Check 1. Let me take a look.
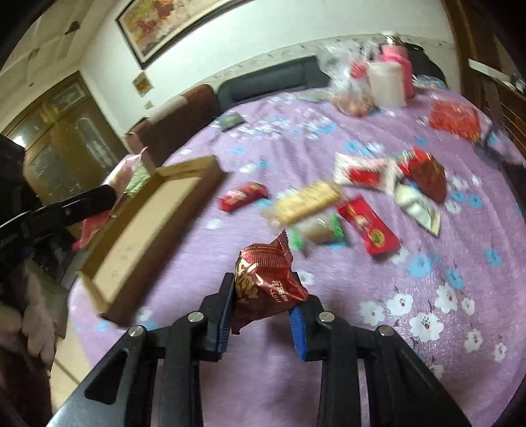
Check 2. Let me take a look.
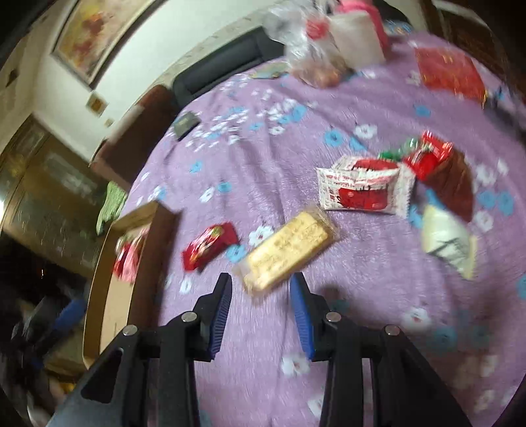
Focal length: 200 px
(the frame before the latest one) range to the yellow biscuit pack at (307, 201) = 214mm
